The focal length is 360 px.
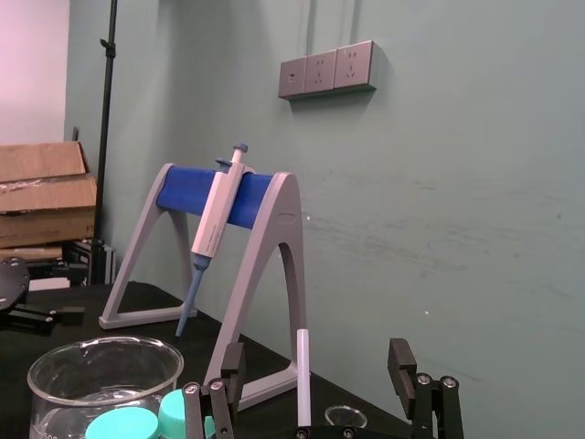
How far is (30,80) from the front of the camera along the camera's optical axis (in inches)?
85.26

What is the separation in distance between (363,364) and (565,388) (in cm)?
35.0

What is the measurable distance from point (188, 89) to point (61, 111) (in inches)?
61.62

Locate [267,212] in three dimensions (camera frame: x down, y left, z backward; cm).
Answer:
(-1.4, 3.1, -39.5)

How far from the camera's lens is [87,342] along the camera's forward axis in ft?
0.905

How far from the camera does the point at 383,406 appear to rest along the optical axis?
73.0 centimetres

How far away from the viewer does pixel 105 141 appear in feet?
3.491

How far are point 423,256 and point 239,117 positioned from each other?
0.670 m

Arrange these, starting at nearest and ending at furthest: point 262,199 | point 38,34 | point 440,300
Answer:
1. point 262,199
2. point 440,300
3. point 38,34

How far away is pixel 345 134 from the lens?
31.57 inches

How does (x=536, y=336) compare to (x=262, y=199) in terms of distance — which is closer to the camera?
(x=262, y=199)

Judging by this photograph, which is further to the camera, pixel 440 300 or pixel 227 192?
pixel 440 300

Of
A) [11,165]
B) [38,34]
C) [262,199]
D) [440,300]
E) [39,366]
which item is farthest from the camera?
[38,34]

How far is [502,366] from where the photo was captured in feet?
1.908

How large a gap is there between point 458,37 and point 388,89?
15.0 centimetres

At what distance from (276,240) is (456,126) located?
0.430 metres

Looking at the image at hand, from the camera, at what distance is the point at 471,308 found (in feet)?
2.021

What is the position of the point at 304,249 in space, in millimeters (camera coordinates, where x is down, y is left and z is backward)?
(58, -21, -876)

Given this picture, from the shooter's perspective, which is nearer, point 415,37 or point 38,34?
point 415,37

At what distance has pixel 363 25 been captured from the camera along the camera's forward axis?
77.0 cm

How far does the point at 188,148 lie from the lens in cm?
124.9

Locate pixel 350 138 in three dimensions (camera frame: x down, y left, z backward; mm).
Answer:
(-191, -119, -790)

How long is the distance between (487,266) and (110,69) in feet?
3.599
